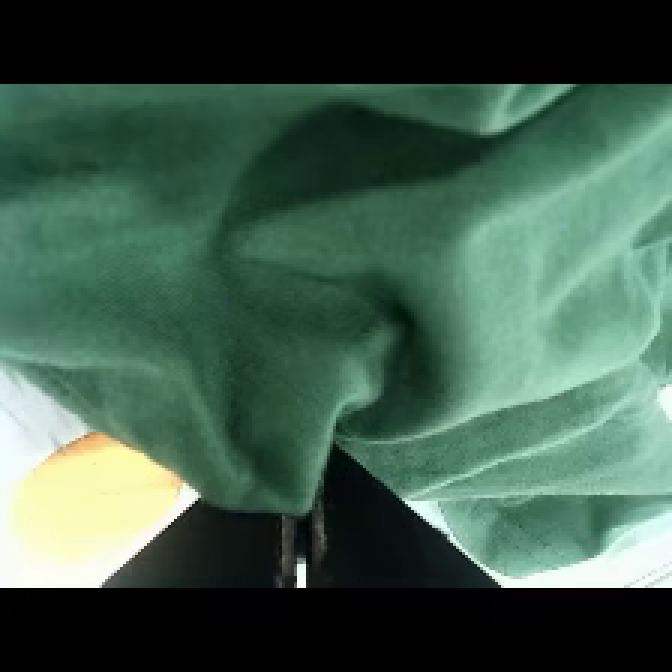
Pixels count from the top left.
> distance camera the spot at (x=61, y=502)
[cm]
The spot at (x=61, y=502) sits about 15.1cm away.
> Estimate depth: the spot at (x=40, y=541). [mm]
It's 154mm away.
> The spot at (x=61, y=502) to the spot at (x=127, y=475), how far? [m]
Somewhere around 0.014m.
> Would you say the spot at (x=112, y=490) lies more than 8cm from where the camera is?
yes
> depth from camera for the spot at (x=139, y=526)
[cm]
Estimated at 16.7cm.
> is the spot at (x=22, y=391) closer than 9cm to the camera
no
